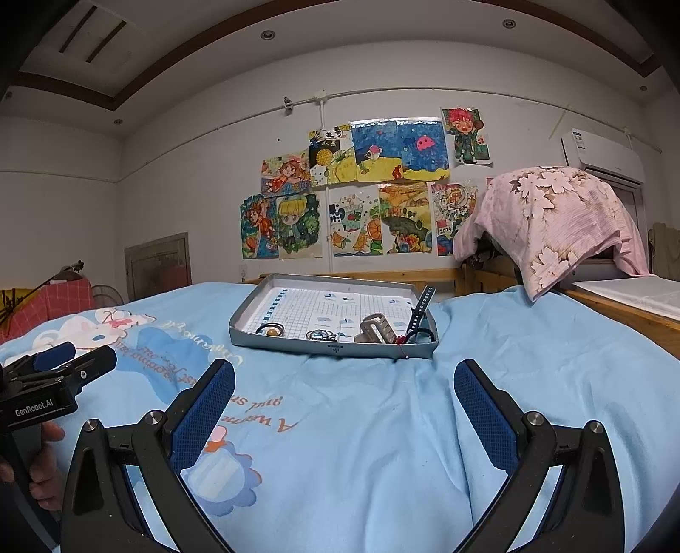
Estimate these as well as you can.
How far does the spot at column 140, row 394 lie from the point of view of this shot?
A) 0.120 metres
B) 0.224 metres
B
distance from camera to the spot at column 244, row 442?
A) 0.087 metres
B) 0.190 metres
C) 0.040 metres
B
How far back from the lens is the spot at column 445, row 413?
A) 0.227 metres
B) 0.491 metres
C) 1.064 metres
A
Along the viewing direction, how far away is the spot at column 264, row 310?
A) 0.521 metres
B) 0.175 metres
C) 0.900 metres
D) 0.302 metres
A
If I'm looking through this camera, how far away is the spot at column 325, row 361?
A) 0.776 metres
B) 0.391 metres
B
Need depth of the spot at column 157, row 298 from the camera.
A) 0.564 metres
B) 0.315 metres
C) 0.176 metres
A
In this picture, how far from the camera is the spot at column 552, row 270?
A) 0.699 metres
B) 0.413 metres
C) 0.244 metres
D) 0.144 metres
B
